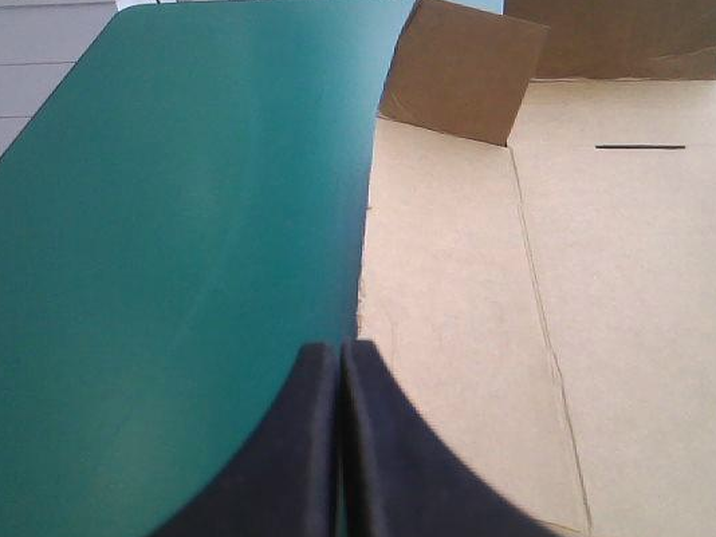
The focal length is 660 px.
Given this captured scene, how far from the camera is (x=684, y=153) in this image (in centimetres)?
45.6

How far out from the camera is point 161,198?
17.24 inches

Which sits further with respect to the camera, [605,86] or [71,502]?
[605,86]

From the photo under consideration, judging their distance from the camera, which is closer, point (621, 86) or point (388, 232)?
point (388, 232)

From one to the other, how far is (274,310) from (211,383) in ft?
0.179

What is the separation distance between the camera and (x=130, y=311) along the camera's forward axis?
364 mm

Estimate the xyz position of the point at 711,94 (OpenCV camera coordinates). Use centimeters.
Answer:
(26.7, -13.3, 51.0)

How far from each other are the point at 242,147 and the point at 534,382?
0.269 m

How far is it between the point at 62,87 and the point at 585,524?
1.679 feet

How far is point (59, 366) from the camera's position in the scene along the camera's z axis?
1.112ft

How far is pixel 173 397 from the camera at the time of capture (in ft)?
1.061

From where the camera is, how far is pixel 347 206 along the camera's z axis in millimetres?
426

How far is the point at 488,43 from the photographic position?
1.453 feet

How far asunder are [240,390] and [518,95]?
0.910 feet

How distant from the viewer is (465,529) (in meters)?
0.067

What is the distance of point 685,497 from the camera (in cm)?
28.4

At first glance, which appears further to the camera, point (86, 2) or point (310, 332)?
point (86, 2)

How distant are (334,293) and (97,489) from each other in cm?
15.0

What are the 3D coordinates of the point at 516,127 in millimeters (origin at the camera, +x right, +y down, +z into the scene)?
(117, -104, 486)

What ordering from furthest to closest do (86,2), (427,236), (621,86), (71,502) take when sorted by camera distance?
1. (86,2)
2. (621,86)
3. (427,236)
4. (71,502)

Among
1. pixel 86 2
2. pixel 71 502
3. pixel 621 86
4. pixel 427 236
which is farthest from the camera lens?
pixel 86 2

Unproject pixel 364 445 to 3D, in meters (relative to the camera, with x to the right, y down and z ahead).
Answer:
(0.001, 0.022, 0.085)

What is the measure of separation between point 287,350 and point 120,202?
17.6cm
